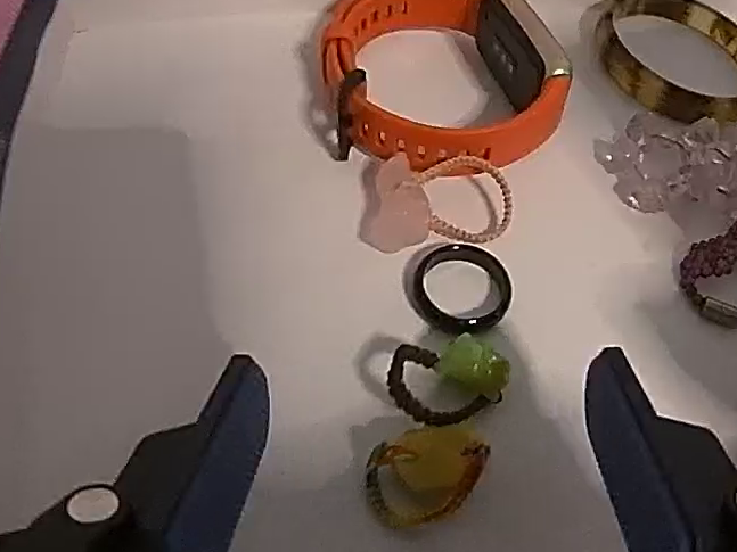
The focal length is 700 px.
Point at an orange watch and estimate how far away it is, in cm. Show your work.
Position in the image: (522, 52)
Opposite edges: (322, 72), (570, 81)
Apparent size = sqrt((570 - 322)**2 + (81 - 72)**2) = 248 px
Physical size ~ 6.3 cm
Distance from the camera = focal length * physical size / apparent size = 700 * 6.3 / 248 = 17.8 cm
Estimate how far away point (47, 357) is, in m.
0.13
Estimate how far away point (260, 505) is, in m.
0.12
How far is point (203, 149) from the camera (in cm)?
17.1
